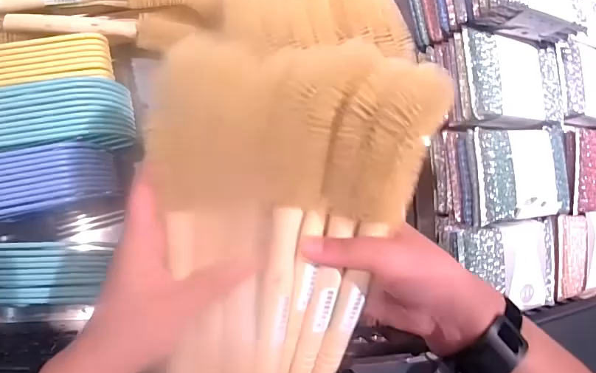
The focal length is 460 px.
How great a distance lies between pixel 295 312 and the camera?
1.001 ft

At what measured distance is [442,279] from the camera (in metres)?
0.291

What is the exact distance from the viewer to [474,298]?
287 millimetres

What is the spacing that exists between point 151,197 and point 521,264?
0.354m

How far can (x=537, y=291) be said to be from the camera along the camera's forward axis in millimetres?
417

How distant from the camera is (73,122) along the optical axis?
0.381 metres

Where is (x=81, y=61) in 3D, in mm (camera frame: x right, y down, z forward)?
(-211, -132, 407)

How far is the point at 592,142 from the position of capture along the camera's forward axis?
1.371 feet

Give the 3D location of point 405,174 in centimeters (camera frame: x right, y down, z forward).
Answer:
(6.8, -0.9, 28.3)

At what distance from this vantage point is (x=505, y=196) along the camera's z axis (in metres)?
0.411

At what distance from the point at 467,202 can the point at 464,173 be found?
0.099ft

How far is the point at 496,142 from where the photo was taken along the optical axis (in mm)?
414

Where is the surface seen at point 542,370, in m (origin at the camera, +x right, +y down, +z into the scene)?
(0.177, 0.118, 0.264)

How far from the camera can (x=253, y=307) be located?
281mm
